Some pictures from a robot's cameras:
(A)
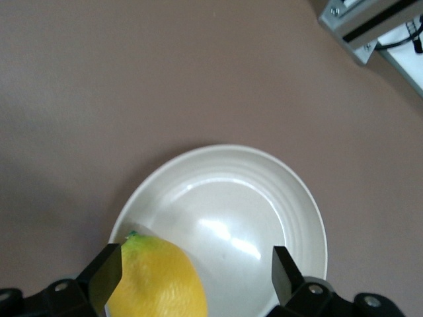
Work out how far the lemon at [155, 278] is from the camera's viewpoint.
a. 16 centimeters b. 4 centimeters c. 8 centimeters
a
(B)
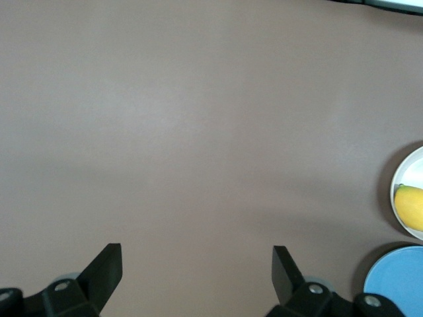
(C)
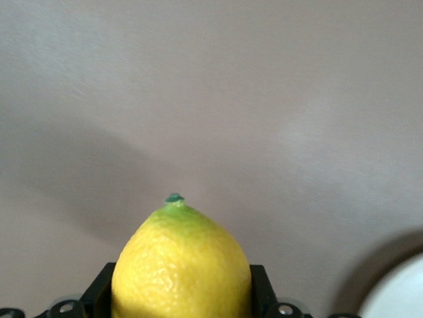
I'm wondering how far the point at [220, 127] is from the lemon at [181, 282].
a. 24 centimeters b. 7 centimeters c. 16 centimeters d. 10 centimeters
c
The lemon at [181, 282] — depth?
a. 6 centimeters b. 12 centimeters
b
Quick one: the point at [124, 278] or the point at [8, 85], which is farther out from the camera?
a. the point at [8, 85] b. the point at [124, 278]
a
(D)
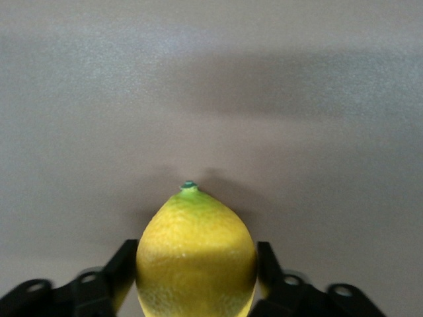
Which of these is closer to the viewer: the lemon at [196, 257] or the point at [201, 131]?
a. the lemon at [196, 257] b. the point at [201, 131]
a
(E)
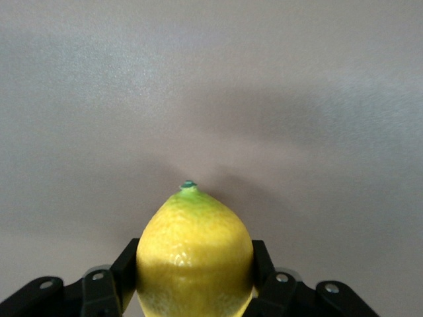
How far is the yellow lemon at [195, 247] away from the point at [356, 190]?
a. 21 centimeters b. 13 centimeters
b
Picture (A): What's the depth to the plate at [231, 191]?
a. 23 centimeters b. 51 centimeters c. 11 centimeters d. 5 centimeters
a
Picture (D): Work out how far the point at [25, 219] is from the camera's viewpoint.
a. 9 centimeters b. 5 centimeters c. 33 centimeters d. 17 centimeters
d
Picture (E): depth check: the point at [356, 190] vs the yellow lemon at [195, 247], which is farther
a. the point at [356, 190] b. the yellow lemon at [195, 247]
a
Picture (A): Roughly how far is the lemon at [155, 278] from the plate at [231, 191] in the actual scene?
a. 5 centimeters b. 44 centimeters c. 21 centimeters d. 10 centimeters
d
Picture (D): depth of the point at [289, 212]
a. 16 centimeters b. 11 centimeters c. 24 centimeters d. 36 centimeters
a
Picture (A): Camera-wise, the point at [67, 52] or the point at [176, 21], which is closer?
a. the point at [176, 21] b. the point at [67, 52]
b
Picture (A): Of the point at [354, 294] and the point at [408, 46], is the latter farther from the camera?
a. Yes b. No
a
